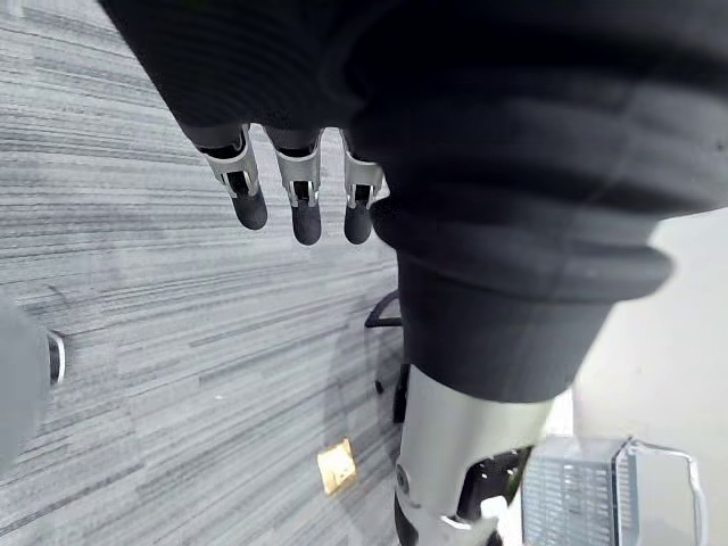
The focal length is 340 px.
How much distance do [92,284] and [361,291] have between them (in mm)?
636

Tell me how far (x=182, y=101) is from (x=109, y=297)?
640 millimetres

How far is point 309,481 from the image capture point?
840 mm

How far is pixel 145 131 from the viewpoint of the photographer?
2.094 feet

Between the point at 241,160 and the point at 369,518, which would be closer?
the point at 241,160

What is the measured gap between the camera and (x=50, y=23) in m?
0.539

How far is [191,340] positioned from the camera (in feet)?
2.190

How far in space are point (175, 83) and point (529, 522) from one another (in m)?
1.105

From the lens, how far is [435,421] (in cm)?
9.0

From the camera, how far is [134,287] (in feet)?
1.987

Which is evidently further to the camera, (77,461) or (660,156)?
(77,461)

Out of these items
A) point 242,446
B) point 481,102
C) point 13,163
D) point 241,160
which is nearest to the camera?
point 481,102

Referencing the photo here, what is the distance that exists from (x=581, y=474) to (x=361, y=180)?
0.927 meters

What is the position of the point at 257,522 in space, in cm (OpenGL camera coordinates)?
(-24.7, -50.7, -73.5)

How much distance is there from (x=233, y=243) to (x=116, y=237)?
0.209 m

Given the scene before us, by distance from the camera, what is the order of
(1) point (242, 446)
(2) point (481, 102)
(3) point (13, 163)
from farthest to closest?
(1) point (242, 446), (3) point (13, 163), (2) point (481, 102)

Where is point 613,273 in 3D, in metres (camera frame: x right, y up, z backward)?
(0.044, 0.002, -0.063)

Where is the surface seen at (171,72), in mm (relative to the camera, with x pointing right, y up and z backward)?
(-42, 44, -71)

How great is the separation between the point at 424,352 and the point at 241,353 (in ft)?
2.415

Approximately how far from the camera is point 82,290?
554mm

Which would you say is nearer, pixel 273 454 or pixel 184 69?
pixel 184 69

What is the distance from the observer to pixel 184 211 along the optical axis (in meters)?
0.679

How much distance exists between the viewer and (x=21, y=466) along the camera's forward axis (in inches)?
18.92
